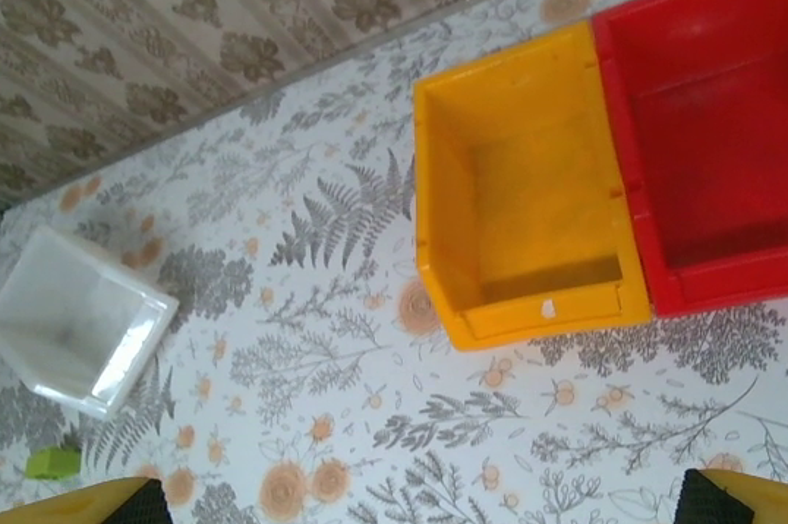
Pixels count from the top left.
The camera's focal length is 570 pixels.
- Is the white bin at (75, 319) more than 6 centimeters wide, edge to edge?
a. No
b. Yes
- b.
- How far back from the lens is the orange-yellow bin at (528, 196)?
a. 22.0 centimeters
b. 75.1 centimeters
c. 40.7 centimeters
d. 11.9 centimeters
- c.
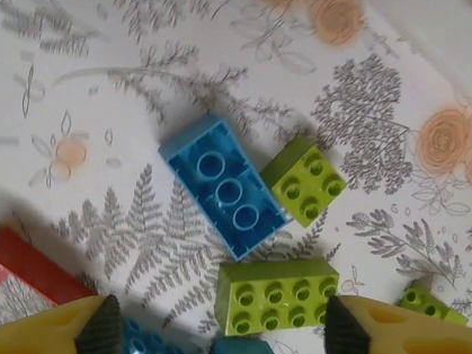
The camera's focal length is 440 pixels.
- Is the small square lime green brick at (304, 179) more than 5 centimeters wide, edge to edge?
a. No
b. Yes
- a.
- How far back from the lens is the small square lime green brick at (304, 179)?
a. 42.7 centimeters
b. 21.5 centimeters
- b.
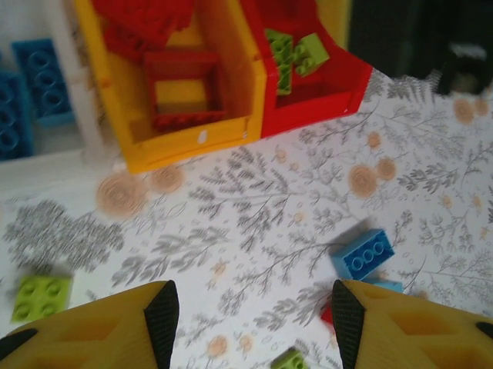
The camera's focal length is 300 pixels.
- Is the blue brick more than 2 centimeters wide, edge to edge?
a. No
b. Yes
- b.
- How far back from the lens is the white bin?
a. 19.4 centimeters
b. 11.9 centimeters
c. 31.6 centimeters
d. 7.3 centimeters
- a.
